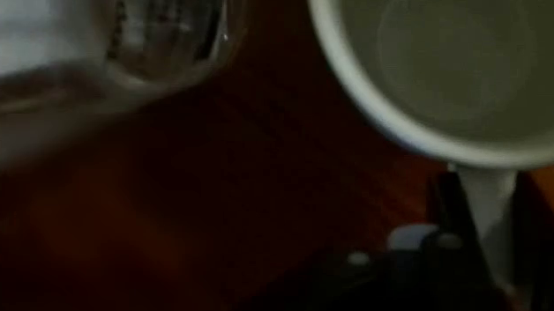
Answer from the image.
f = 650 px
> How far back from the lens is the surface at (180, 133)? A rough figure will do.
~31 cm
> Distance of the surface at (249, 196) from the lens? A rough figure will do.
~31 cm
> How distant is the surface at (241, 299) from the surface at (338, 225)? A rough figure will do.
~6 cm
